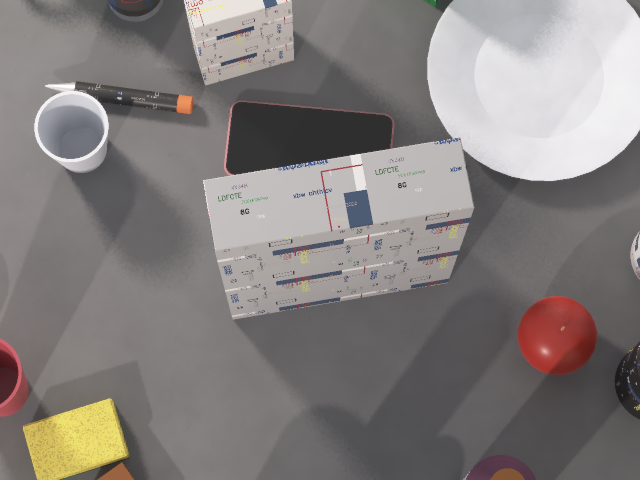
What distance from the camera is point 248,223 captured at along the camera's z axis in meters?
1.452

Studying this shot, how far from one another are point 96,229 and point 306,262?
0.298 metres

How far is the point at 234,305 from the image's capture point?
1.680 m

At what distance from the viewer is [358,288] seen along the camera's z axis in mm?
1703

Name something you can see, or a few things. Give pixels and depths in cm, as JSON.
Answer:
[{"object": "sponge", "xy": [76, 441], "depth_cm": 169.7}, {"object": "plate", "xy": [538, 83], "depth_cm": 179.4}]

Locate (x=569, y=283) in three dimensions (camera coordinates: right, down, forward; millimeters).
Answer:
(236, 41, 1755)

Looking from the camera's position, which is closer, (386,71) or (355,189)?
(355,189)

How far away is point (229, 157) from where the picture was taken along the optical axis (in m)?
1.773

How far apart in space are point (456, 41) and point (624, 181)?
0.690 ft

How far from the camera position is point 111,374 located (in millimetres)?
1737

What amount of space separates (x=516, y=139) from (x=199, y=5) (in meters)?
0.345

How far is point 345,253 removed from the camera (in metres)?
1.541

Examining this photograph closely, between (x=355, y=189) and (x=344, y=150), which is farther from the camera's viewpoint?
(x=344, y=150)

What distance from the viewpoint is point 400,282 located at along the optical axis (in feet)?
5.611

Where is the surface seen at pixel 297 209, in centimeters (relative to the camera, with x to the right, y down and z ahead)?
(-1.8, -2.4, 145.4)

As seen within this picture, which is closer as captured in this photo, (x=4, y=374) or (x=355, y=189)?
(x=355, y=189)

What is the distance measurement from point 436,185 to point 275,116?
359mm

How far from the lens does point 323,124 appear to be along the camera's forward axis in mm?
1780
